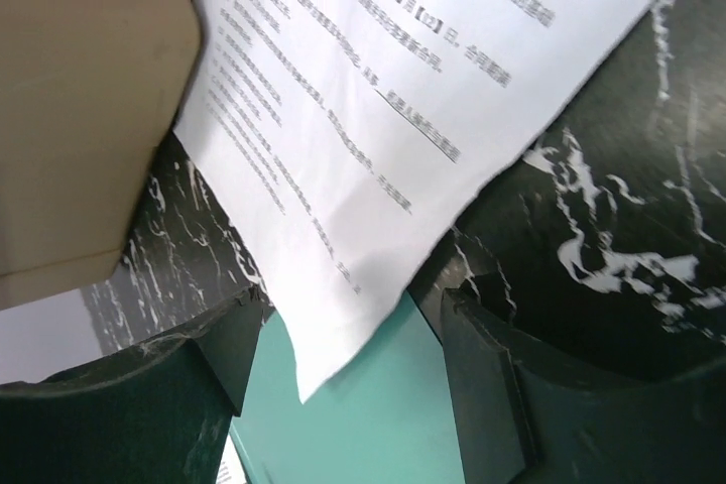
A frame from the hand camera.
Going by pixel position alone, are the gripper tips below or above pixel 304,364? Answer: Above.
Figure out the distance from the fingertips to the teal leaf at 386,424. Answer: Approx. 80 mm.
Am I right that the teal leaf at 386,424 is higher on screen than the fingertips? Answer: No.
